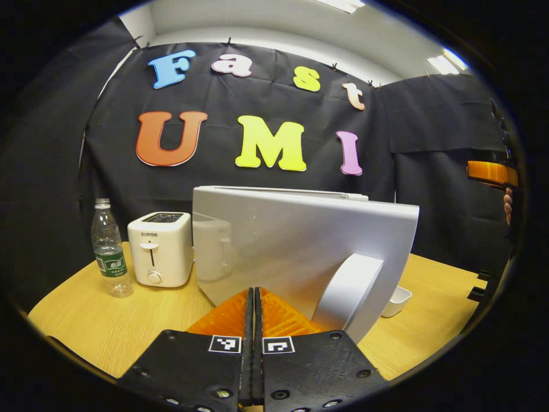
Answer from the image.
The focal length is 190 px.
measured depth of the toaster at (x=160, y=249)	28.6 centimeters.
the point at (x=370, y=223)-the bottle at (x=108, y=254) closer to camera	The point at (x=370, y=223).
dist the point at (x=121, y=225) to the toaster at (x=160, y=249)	49.1 centimeters.
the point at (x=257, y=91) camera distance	75.2 centimeters.
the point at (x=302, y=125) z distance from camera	84.7 centimeters.
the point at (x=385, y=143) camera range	102.1 centimeters.
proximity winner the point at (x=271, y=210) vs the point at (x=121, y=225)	The point at (x=271, y=210).
